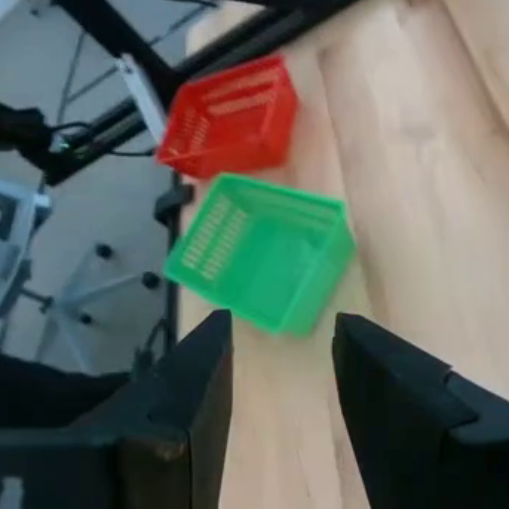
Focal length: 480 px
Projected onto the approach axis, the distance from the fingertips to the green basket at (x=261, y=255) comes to 338 mm.
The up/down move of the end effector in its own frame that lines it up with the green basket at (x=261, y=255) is 117 mm down.
